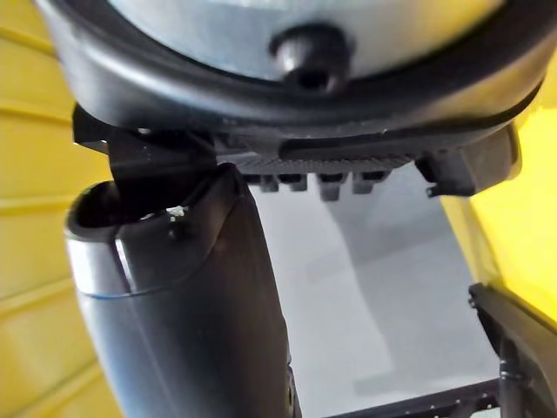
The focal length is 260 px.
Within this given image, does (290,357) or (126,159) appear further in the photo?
(290,357)

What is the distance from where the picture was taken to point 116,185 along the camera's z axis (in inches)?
2.71

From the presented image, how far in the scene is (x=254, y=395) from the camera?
7.3 cm

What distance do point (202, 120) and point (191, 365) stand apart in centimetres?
5.6

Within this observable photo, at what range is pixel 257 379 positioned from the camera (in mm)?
73

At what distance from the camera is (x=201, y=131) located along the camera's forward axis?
6.6cm

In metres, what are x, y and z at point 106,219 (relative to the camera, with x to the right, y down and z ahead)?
(-0.045, 0.002, 0.067)

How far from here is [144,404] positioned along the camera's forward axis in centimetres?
6.4

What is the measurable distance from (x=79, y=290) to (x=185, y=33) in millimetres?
57

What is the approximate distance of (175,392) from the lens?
0.06 meters

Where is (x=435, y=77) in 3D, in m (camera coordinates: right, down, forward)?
(0.031, -0.027, 0.053)

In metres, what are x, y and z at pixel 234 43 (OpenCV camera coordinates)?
(-0.009, -0.032, 0.050)

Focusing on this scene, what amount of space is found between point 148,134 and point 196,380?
2.43 inches

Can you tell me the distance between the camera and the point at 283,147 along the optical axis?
68 mm

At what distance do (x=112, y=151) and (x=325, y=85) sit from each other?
0.05 meters

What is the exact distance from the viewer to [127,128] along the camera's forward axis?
0.214 feet

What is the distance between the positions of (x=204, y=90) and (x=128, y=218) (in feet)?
0.13

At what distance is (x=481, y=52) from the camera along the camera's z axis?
2.01 inches

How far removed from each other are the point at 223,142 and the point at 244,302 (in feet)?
0.14

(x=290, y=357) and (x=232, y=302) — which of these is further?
(x=290, y=357)

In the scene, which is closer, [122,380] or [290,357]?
[122,380]
